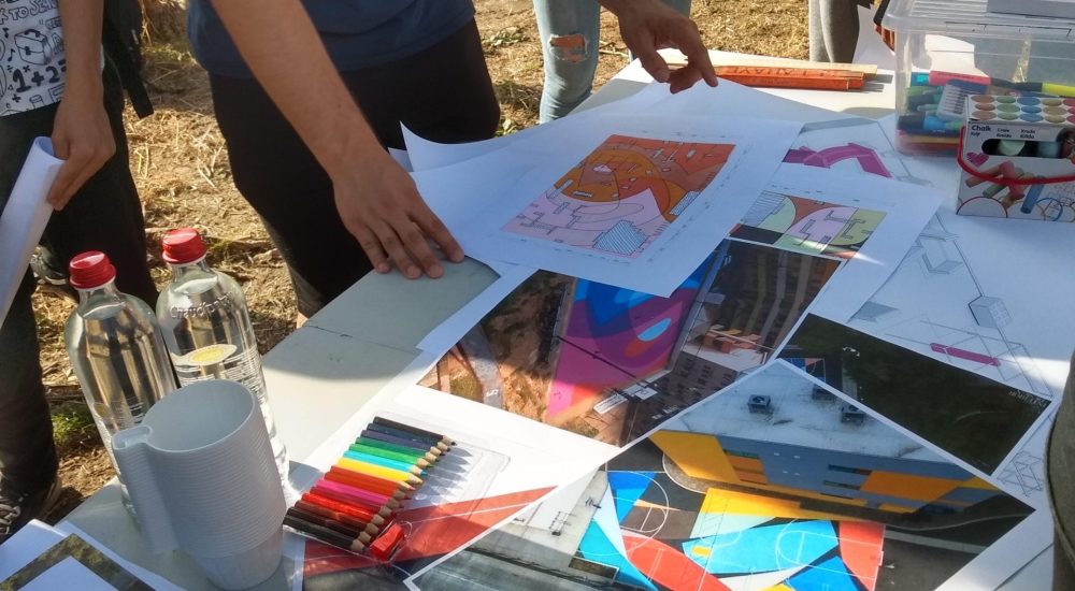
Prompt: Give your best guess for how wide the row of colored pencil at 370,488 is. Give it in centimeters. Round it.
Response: 8 cm

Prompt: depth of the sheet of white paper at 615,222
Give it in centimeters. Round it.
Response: 139 cm

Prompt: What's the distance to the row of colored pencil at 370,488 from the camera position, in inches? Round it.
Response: 43 in

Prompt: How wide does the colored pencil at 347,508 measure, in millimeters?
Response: 7 mm

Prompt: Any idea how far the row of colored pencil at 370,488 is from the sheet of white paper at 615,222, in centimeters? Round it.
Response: 43 cm

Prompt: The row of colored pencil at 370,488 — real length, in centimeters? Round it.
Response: 13 cm

